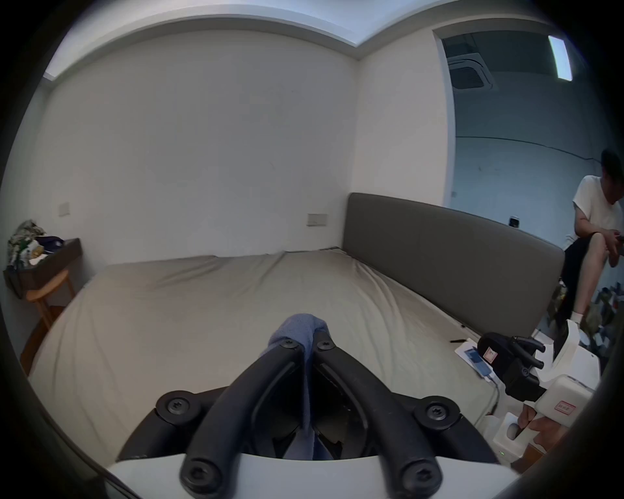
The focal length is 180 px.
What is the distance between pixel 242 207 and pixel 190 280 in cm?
59.8

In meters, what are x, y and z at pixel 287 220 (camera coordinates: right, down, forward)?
(-0.189, -0.227, 1.363)

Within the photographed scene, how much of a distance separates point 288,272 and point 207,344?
66.6 cm

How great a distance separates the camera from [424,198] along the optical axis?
2.964 ft

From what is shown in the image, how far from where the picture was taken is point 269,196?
1251 millimetres

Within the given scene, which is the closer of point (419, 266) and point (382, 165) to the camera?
point (419, 266)

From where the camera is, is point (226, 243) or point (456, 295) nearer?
point (456, 295)

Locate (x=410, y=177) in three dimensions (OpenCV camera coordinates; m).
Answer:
(0.594, -0.443, 0.968)

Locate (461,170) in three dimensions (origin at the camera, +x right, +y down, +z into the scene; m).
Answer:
(3.771, -2.043, 3.409)

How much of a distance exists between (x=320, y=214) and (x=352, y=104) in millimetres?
1025

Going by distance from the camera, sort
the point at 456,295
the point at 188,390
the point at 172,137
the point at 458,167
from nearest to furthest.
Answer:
the point at 188,390 → the point at 456,295 → the point at 172,137 → the point at 458,167

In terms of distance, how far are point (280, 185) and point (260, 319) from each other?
0.938 meters

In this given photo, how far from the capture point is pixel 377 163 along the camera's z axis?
1191 mm

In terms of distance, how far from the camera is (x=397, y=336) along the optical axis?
63.2 centimetres

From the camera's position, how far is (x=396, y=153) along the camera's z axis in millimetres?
1027

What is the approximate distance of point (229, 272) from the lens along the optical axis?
1.028 m

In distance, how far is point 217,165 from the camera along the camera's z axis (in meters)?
1.028

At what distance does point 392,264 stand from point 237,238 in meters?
1.057

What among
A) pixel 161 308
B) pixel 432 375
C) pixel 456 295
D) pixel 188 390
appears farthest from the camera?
pixel 456 295

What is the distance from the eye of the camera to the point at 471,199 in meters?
3.323

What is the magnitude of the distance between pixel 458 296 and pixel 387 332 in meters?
0.414

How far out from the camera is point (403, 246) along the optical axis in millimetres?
998

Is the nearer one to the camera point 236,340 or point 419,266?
point 236,340
